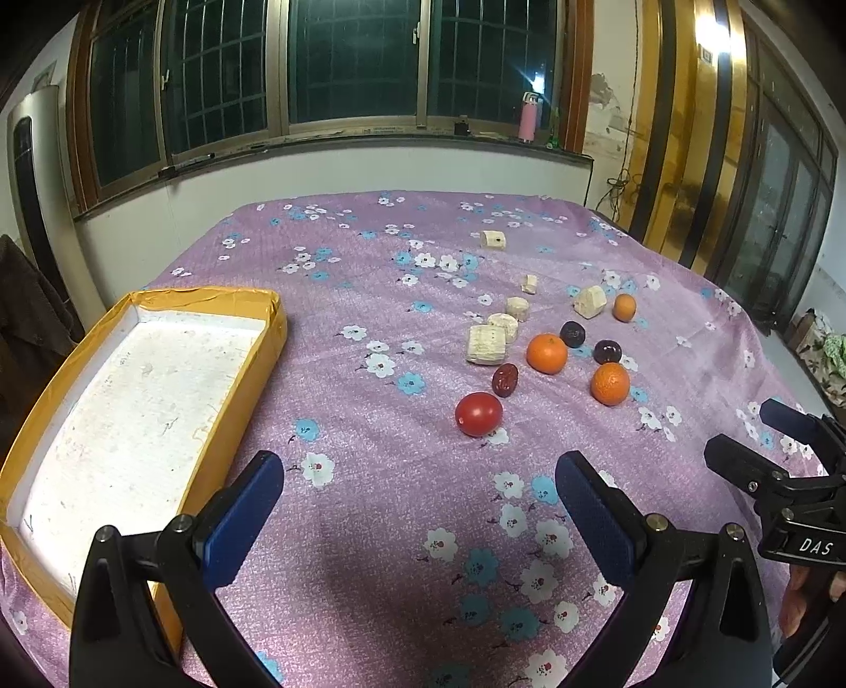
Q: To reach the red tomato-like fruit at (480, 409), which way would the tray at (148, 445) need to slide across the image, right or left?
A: right
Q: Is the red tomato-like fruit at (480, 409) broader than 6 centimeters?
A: no
